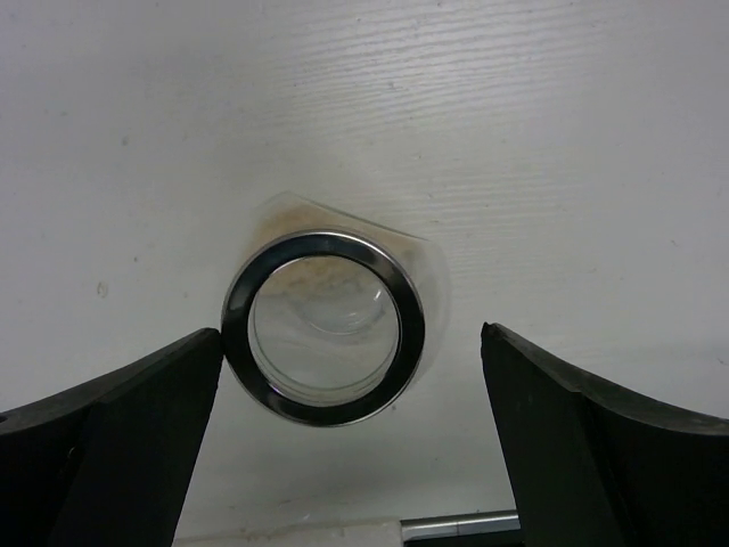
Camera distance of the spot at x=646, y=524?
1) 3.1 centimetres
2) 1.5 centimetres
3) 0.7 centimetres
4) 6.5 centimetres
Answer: 4) 6.5 centimetres
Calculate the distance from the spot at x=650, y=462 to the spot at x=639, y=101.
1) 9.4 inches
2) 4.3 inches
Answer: 1) 9.4 inches
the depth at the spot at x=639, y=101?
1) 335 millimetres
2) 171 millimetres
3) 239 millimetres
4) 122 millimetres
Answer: 3) 239 millimetres
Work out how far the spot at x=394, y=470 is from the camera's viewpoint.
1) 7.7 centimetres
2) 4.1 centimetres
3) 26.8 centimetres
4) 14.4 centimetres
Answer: 3) 26.8 centimetres
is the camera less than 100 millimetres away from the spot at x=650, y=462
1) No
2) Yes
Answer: 2) Yes
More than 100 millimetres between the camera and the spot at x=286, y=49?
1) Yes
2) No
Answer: 1) Yes
